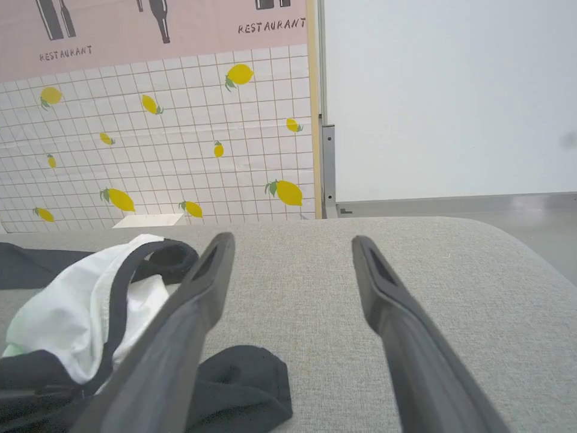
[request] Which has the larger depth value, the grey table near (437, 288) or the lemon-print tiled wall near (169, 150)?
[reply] lemon-print tiled wall
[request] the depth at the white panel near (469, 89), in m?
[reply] 0.87
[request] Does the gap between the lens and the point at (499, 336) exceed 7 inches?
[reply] Yes.
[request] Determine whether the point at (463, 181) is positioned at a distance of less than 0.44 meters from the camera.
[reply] No.
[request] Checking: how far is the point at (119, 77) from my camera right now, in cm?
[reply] 78
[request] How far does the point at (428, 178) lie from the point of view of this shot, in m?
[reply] 1.01
